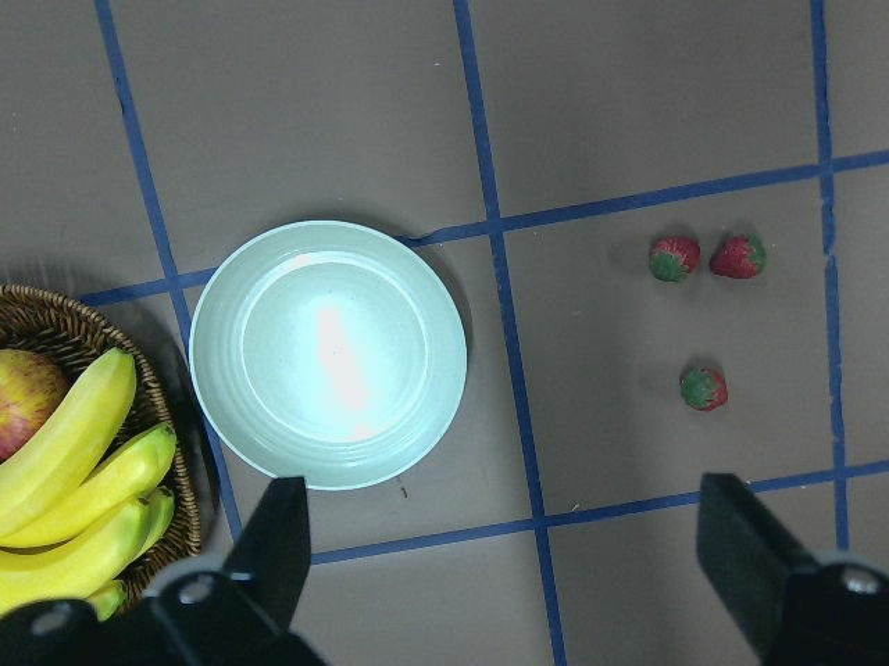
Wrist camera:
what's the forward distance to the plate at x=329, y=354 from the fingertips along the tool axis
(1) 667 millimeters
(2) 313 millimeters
2
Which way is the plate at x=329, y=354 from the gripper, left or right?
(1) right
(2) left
2
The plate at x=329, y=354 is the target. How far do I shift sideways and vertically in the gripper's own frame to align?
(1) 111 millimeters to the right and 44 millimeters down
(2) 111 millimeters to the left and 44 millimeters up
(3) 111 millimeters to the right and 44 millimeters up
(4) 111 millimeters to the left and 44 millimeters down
4
